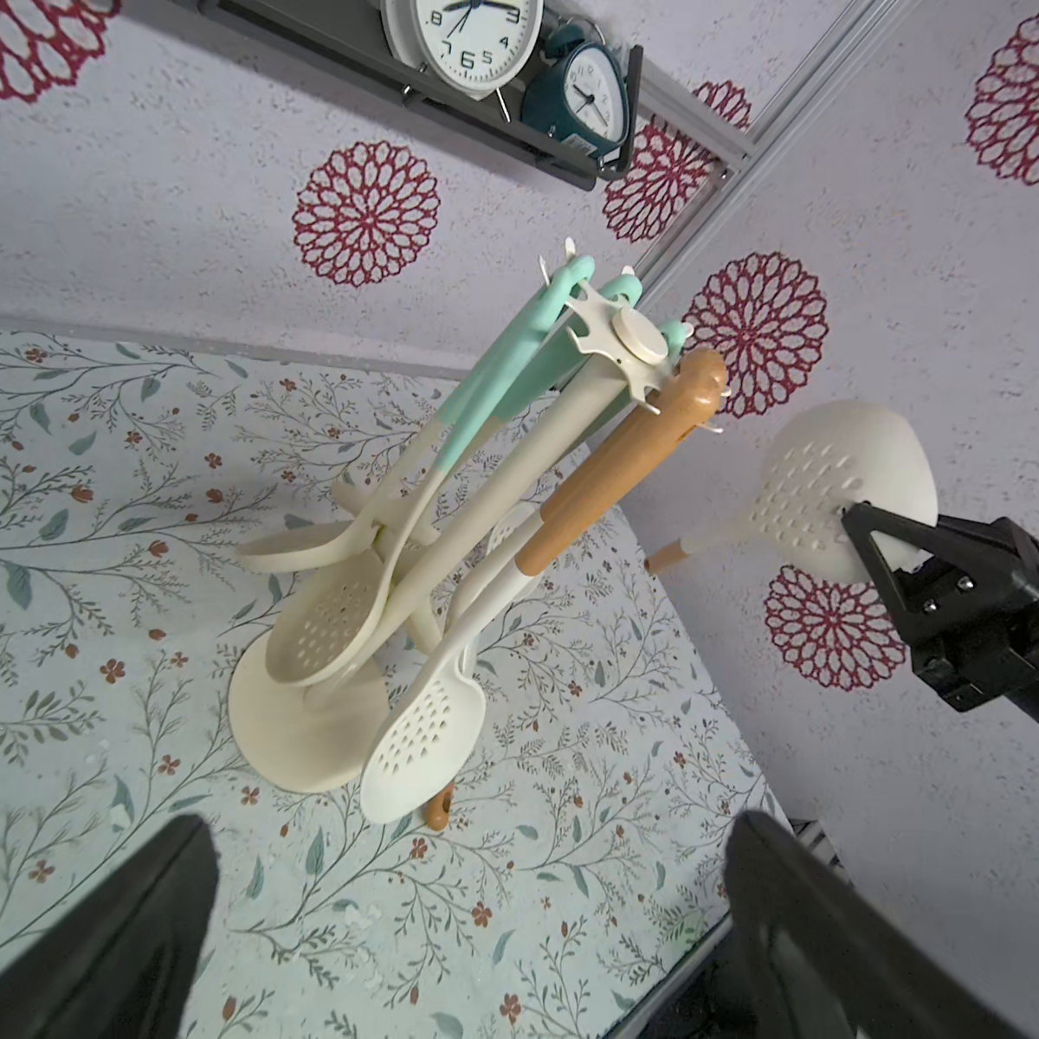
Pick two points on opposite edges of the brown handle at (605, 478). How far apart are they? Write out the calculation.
Actual size ≈ 13.0 cm
Endpoints: (518, 566), (723, 362)
Apparent size = √((723 − 518)² + (566 − 362)²) = 289 px
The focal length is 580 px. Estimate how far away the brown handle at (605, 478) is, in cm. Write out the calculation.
Depth = focal length × actual size / apparent size = 580 × 13.0 / 289 = 26.1 cm
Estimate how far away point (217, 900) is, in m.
0.080
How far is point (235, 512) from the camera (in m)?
0.555
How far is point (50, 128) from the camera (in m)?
0.460
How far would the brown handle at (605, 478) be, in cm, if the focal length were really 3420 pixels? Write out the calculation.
Depth = focal length × actual size / apparent size = 3420 × 13.0 / 289 = 153.8 cm
